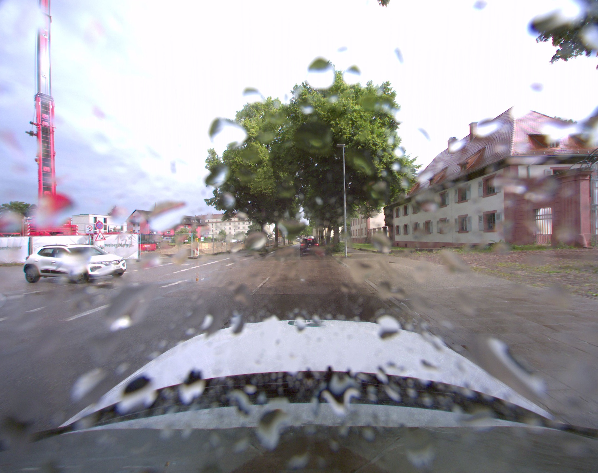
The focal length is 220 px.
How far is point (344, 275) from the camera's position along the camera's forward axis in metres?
8.52

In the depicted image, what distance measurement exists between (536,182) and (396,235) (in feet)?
78.8

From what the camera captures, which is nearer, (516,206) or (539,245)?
(539,245)

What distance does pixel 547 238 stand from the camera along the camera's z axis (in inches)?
639

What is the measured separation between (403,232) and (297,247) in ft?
75.5

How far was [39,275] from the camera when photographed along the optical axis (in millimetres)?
9066

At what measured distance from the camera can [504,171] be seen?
17.2m

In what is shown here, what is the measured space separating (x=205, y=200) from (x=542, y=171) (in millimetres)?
31769

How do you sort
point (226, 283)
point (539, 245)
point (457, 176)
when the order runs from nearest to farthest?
point (226, 283) < point (539, 245) < point (457, 176)

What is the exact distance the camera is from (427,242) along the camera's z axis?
28345 mm

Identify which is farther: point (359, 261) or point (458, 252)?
point (458, 252)

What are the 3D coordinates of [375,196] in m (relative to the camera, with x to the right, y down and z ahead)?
(7.59, -3.95, 23.31)

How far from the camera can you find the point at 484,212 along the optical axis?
19.2 meters

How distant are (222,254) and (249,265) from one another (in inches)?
439

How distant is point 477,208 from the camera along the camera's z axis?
788 inches

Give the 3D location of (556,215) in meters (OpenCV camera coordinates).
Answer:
(15.73, -1.19, 13.88)

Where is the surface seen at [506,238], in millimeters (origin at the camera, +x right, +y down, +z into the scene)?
(15541, 214, 17130)

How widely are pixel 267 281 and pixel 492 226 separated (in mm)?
20730

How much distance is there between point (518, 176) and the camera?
16528 millimetres

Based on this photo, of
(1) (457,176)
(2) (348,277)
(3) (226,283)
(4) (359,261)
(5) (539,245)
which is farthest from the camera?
(1) (457,176)

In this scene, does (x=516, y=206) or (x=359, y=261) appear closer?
(x=359, y=261)

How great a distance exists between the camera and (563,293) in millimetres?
5013

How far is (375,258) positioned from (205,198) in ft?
71.4
